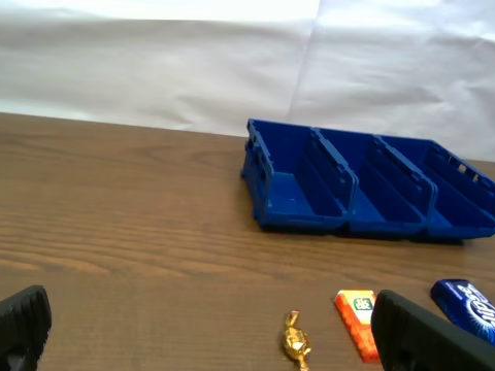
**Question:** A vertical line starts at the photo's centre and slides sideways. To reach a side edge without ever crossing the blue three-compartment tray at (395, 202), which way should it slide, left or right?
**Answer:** left

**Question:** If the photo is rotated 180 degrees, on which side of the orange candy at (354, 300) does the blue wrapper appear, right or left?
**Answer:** left

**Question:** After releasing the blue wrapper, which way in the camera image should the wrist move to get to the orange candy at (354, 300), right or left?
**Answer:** left

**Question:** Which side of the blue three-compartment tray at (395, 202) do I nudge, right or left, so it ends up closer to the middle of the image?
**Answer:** right

